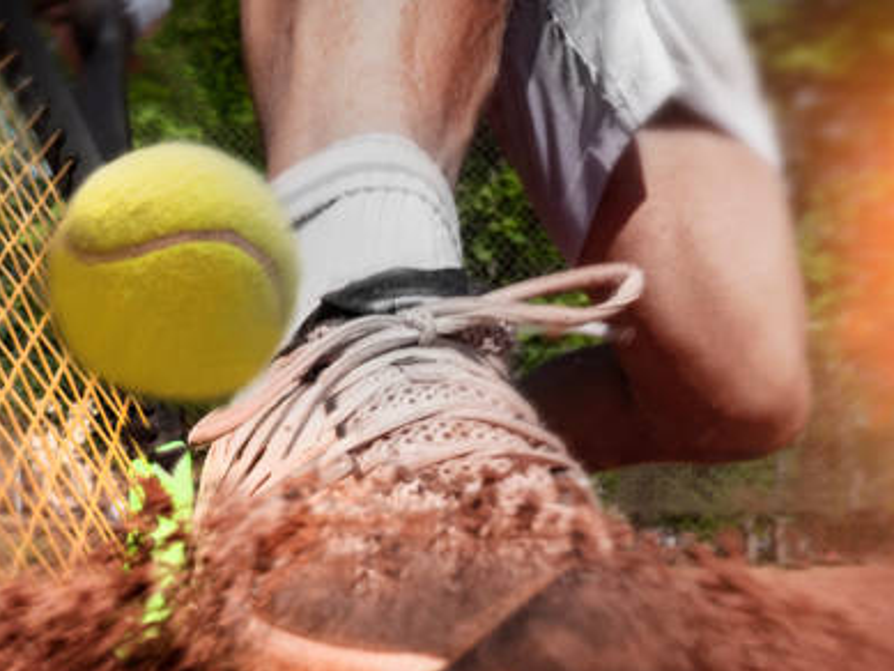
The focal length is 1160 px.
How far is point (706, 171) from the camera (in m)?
0.354
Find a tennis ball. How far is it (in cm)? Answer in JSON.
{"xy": [173, 272], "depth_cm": 30.1}
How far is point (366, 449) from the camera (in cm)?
24.1
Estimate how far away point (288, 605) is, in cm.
20.4
